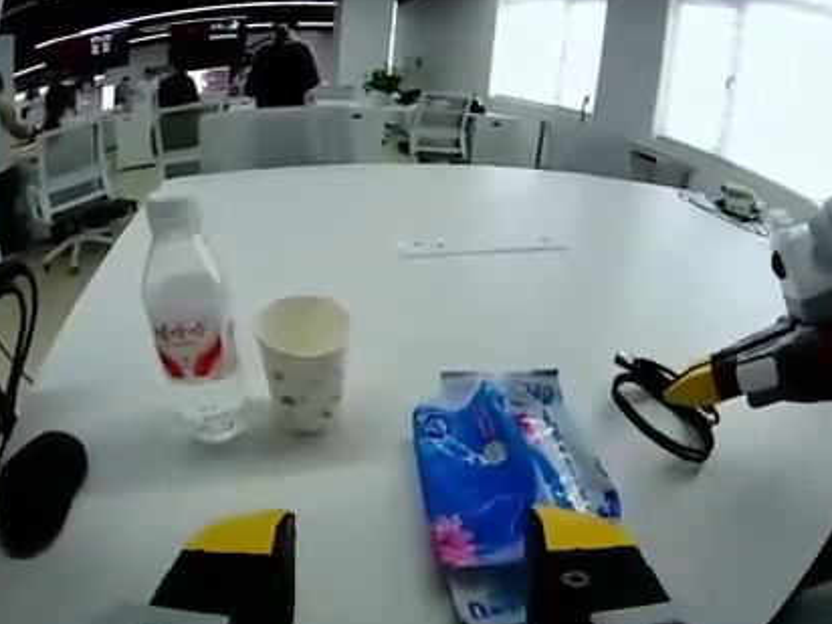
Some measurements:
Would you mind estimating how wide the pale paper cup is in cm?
5.3 cm.
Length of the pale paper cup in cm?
9.6 cm.
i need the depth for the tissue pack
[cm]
23.9 cm.
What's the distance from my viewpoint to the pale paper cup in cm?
24.8 cm.
